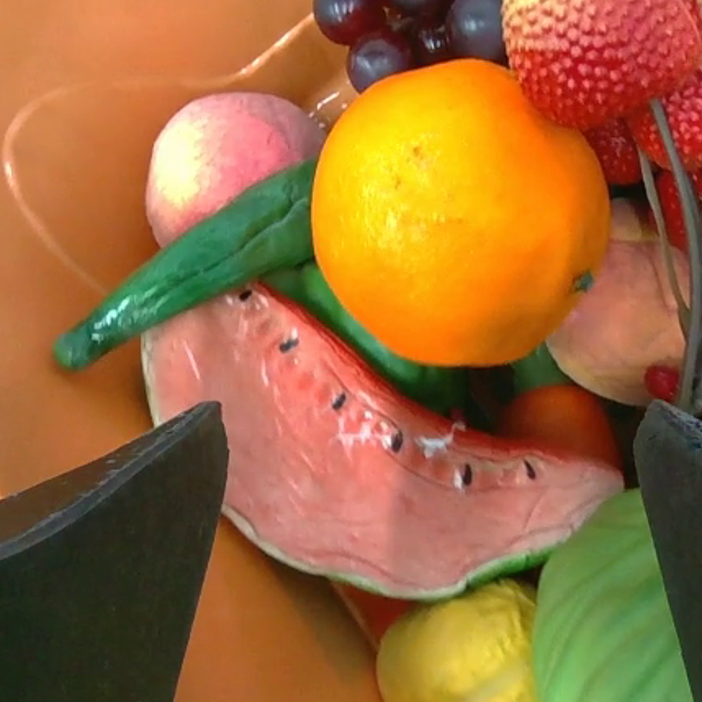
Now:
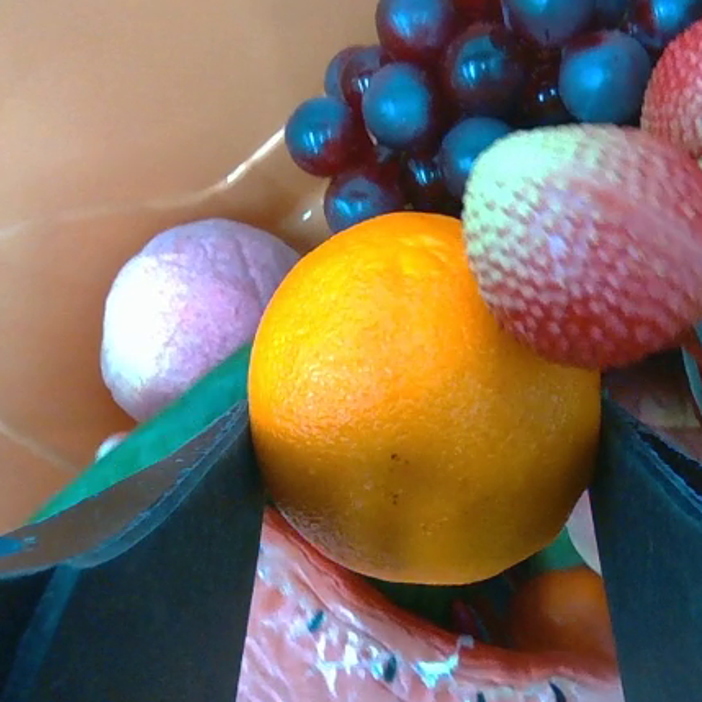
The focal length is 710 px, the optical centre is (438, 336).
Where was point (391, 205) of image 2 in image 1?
[405, 65]
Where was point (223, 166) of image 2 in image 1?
[246, 55]
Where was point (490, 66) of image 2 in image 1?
out of view
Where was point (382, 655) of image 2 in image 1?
[391, 430]
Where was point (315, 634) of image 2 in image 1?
[337, 411]
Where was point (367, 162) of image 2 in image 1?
[383, 29]
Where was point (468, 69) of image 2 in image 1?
out of view
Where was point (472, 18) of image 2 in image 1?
out of view
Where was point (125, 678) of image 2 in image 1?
on the gripper
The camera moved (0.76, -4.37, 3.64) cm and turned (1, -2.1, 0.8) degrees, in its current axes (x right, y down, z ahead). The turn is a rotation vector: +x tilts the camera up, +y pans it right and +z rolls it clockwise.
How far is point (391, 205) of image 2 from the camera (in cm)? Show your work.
In image 1: (405, 65)
Lens distortion: small
Corrected for the turn = (405, 65) rotated by (-1, 2.1, -0.8) degrees = (428, 80)
Disparity in y = 80 − 205 = -125 px
Pixels from centre = 80 − 336 = -256 px
Depth = (focal length × move down − pixels from centre × move ahead) ÷ disparity = (710 × (-4.37) − (-256) × 3.64) ÷ (-125) = (-3102.7 − (-931.84)) ÷ (-125) = -2170.86 ÷ (-125) = 17.4 cm
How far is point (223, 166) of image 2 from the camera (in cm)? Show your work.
In image 1: (246, 55)
Lens distortion: small
Corrected for the turn = (246, 55) rotated by (-1, 2.1, -0.8) degrees = (271, 74)
Disparity in y = 74 − 166 = -92 px
Pixels from centre = 74 − 336 = -262 px
Depth = (focal length × move down − pixels from centre × move ahead) ÷ disparity = (710 × (-4.37) − (-262) × 3.64) ÷ (-92) = (-3102.7 − (-953.68)) ÷ (-92) = -2149.02 ÷ (-92) = 23.4 cm
